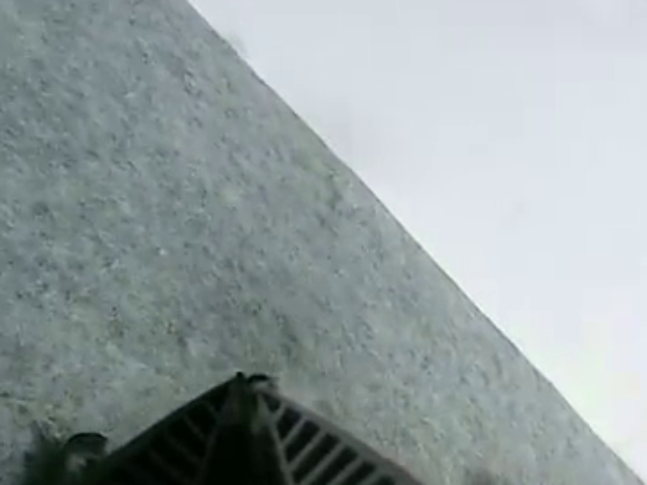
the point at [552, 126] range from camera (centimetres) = 47.2
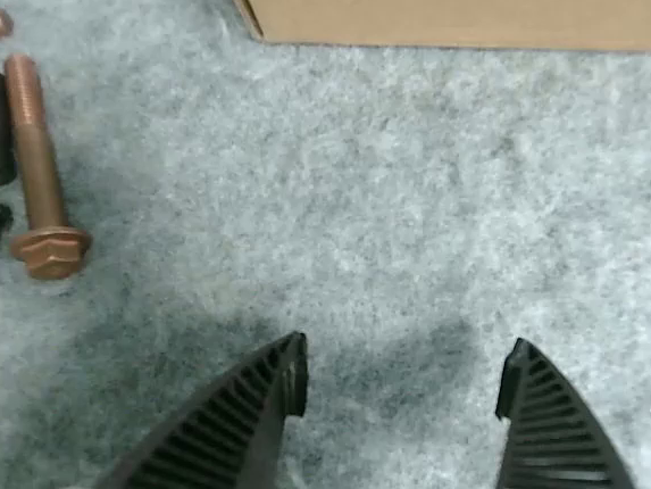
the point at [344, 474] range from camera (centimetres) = 13.0
